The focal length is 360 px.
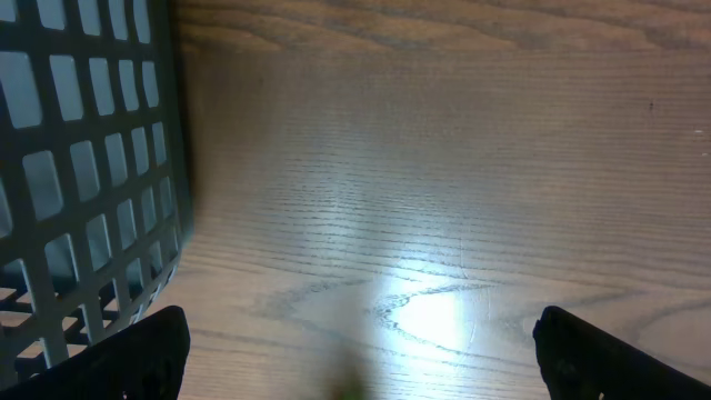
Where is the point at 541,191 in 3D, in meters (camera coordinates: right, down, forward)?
(0.138, -0.007, 0.271)

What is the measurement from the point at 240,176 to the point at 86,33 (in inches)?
5.58

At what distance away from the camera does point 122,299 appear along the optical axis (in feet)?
0.63

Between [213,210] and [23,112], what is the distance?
17.3 centimetres

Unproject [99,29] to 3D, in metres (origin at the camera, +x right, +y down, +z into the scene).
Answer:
(-0.121, -0.080, 0.167)

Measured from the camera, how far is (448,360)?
1.075 feet

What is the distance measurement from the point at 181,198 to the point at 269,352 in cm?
16.9

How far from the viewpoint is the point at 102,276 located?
17.5cm

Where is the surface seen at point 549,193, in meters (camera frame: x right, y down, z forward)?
(0.144, -0.005, 0.271)

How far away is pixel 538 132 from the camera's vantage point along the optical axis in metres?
0.26

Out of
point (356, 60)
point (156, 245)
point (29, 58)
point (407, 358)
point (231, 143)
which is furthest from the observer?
point (407, 358)

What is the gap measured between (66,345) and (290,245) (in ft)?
0.55

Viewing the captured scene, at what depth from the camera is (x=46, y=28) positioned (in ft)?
0.45

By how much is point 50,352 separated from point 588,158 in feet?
1.07

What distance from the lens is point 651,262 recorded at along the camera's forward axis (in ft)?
0.93

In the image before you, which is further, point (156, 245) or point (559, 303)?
point (559, 303)

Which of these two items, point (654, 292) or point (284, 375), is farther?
point (284, 375)

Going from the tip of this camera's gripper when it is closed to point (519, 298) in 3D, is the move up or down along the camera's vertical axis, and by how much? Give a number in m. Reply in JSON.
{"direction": "down", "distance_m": 0.048}

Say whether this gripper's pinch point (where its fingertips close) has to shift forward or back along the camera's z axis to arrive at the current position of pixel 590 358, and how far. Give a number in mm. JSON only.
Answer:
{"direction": "back", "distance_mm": 24}

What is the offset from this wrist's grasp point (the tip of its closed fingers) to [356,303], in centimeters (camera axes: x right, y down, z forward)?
(-0.2, 5.6, 22.1)

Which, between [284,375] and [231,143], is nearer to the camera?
[231,143]

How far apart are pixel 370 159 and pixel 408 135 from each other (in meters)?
0.03

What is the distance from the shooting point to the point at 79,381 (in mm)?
63

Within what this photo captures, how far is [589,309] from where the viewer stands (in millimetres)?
300

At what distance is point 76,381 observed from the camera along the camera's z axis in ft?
0.20

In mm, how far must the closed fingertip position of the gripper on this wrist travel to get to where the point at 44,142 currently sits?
141

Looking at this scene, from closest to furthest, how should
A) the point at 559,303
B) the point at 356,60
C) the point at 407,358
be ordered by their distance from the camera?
the point at 356,60 → the point at 559,303 → the point at 407,358
